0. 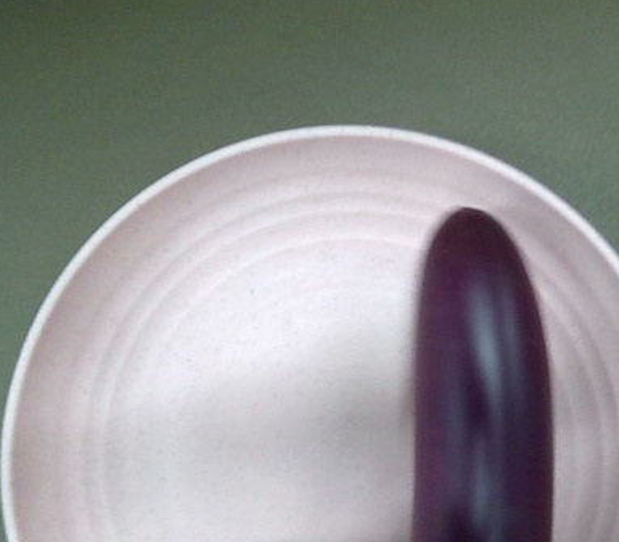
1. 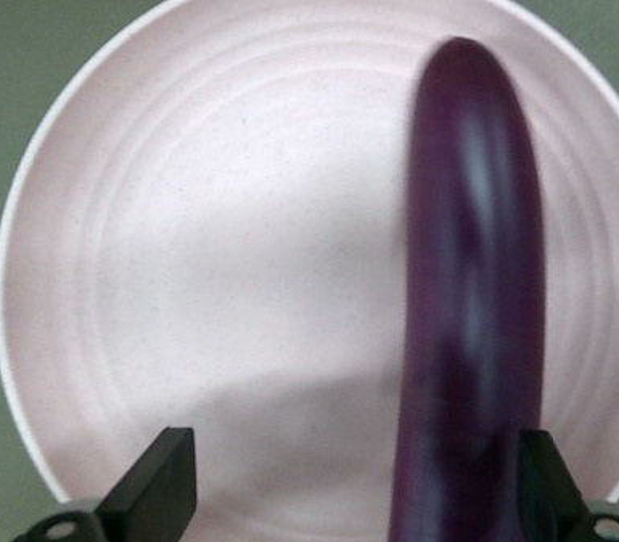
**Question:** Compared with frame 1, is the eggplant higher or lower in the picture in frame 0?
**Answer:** lower

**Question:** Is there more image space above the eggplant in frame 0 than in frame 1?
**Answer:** yes

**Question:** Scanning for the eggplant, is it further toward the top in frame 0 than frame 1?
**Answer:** no

